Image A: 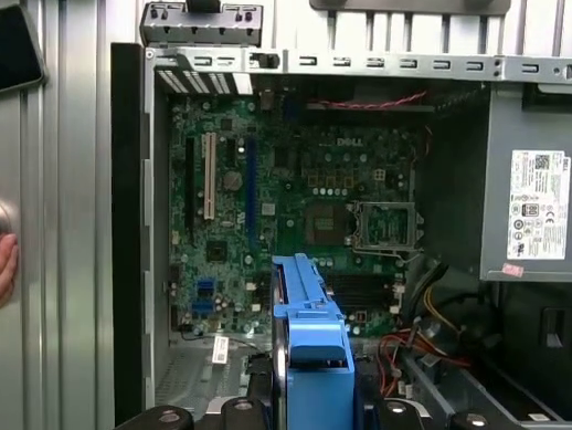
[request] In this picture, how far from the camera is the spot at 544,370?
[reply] 15.1 inches.
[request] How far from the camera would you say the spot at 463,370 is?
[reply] 16.8 inches.
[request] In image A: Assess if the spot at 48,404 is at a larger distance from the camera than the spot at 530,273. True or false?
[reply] True.
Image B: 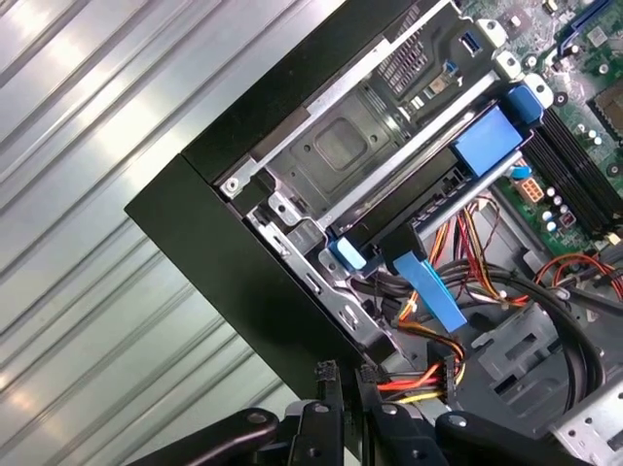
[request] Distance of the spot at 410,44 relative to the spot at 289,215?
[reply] 5.3 inches.
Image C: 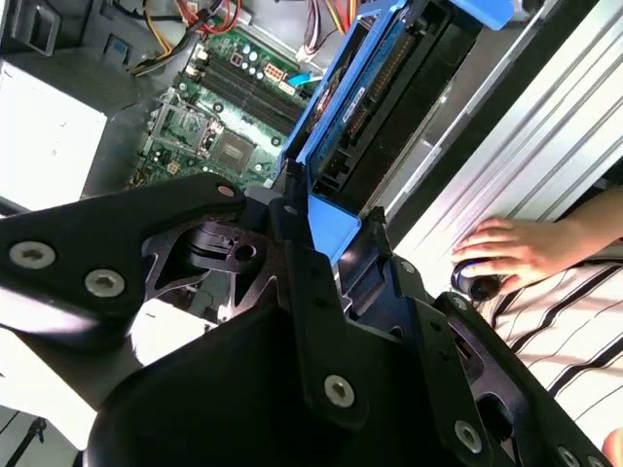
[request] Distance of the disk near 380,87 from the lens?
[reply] 5.2 inches.
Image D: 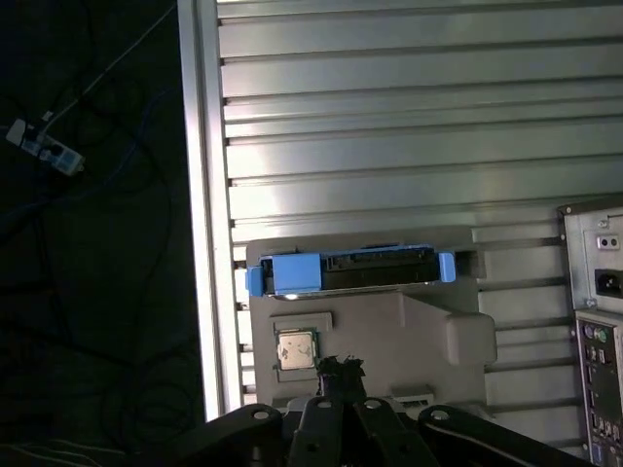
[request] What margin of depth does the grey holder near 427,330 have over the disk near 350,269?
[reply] 2.4 inches.
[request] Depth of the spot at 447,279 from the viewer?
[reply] 8.2 inches.
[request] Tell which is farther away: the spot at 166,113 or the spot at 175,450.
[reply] The spot at 166,113.
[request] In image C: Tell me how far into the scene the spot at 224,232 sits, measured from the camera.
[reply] 4.0 inches.
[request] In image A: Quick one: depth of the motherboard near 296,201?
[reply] 17.9 inches.
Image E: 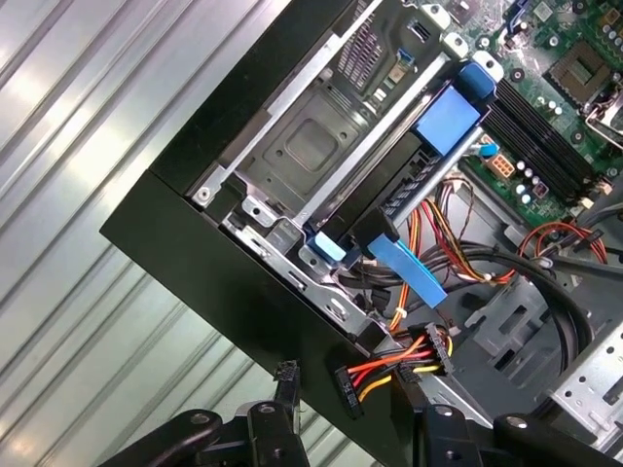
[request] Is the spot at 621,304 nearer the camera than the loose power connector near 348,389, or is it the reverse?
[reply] The loose power connector near 348,389.
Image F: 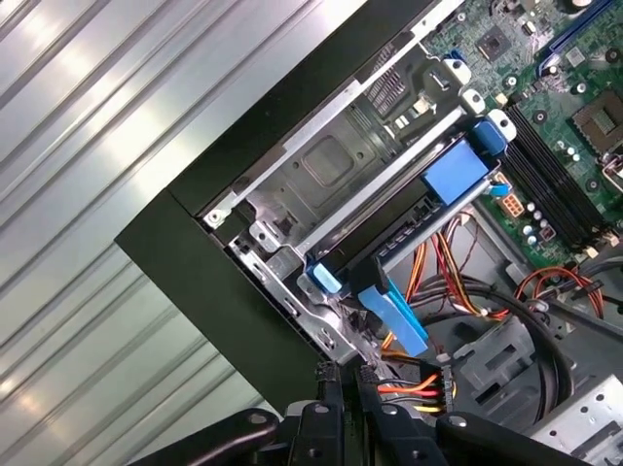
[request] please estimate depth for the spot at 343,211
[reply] 7.7 inches.
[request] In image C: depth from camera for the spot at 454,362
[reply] 3.4 inches.
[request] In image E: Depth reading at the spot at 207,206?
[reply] 6.8 inches.
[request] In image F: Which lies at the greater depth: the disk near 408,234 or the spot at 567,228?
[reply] The spot at 567,228.
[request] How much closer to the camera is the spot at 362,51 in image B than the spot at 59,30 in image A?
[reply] 11.3 inches.
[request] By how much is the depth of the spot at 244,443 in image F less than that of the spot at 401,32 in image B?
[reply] 2.7 inches.
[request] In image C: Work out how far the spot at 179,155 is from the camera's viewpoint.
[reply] 18.3 inches.
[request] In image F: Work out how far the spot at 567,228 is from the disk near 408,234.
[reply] 8.4 inches.
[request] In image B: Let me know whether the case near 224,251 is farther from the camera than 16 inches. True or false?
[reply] False.
